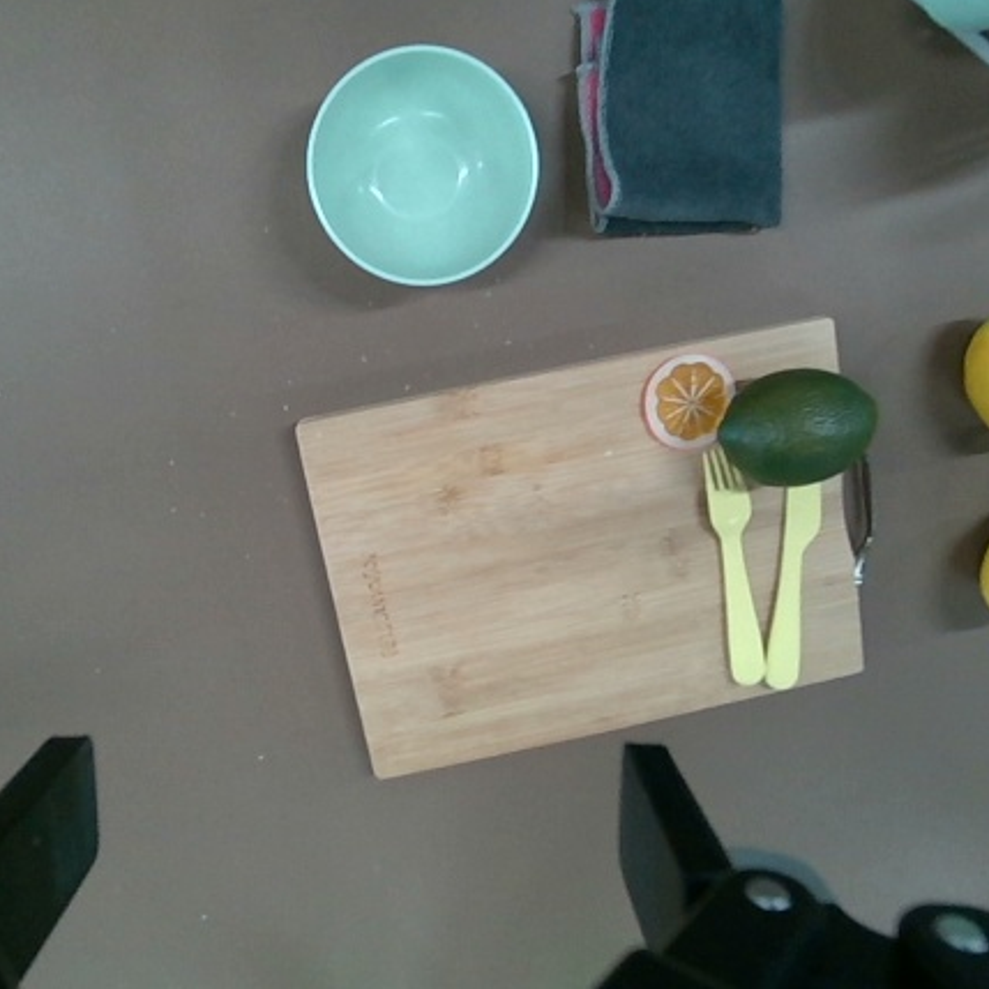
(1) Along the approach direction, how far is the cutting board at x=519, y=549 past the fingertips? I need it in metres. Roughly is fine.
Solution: 0.38 m
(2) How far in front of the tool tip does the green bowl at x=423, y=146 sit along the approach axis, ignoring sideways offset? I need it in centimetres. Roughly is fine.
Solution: 36 cm
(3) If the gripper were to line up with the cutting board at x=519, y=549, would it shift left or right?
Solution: Right
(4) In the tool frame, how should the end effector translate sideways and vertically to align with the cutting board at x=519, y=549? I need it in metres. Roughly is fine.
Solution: Right 0.07 m, then down 0.05 m
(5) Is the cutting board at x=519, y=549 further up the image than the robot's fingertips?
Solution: Yes
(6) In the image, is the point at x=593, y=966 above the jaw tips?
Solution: No
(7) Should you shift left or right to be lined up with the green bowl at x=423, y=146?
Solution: Right
